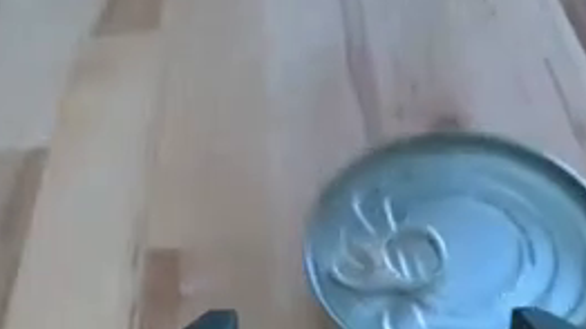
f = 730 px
### Length of the straight line joining pixel 327,79 and pixel 200,92 (cm)? Reply in plain English.
The distance separating pixel 327,79 and pixel 200,92 is roughly 5.3 cm.

### which of pixel 488,12 and pixel 320,262 does the camera see from farther away
Reply in plain English.
Looking at pixel 488,12 and pixel 320,262, the one further back is pixel 488,12.

### What's the camera depth reading for pixel 484,121 (cm)? Reply in plain English.
The range from the camera to pixel 484,121 is 27.9 cm.

### depth from camera for pixel 200,92
Use cm. Reply in plain English.
The distance from the camera to pixel 200,92 is 30.8 cm.

### between pixel 428,175 and pixel 327,79 which is further from camera
Reply in plain English.
Out of pixel 428,175 and pixel 327,79, the one further from the camera is pixel 327,79.

